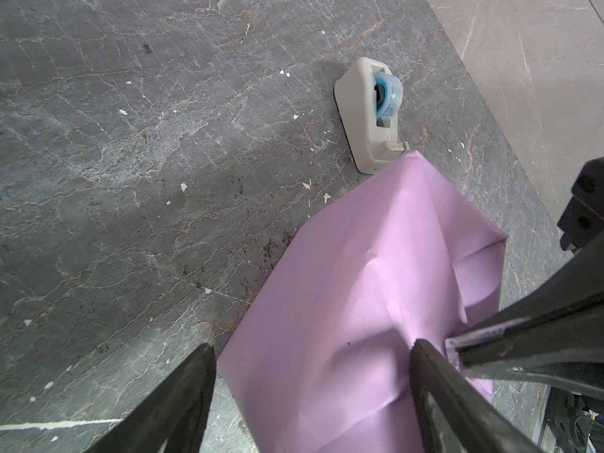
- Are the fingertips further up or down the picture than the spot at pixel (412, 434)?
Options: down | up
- up
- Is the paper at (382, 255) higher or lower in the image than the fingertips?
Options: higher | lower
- higher
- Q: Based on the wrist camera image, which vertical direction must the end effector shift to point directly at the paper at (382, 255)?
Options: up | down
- up
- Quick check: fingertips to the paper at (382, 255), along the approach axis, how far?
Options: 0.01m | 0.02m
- 0.02m
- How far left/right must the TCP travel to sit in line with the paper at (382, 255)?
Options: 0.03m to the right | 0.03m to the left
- 0.03m to the right
